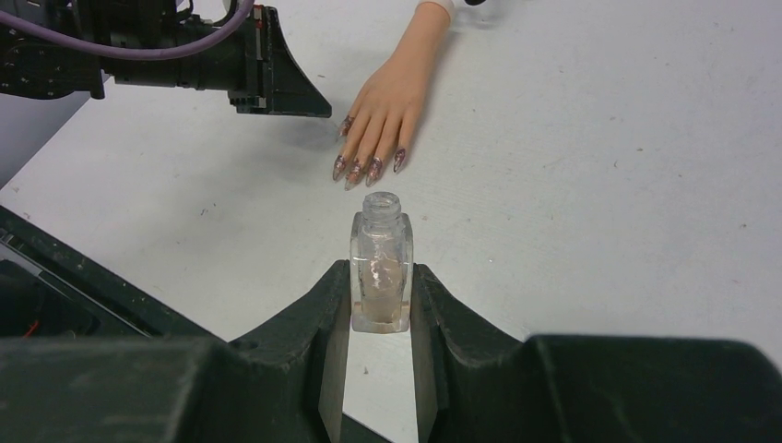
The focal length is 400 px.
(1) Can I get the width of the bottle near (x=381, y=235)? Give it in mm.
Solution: 20 millimeters
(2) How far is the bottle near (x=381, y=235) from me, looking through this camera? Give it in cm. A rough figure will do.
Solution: 12 centimeters
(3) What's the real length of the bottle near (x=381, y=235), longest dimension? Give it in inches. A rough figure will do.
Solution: 2 inches
